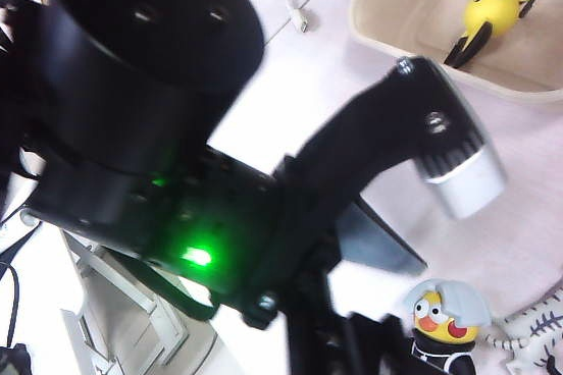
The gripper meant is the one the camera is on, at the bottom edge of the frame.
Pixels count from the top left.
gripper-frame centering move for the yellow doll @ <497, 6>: 6.2 in to the right / 1.1 in up.
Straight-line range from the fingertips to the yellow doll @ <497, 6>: 11.3 in.
